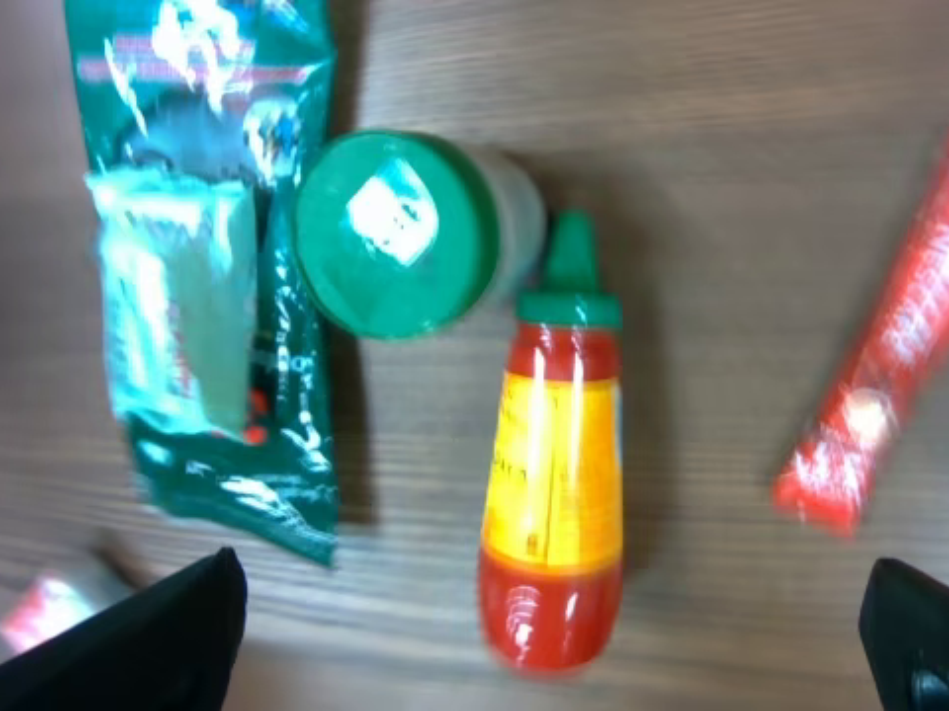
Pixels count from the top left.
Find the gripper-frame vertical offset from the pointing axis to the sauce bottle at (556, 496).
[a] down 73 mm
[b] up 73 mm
[a]
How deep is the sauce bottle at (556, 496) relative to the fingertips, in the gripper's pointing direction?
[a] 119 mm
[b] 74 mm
[a]
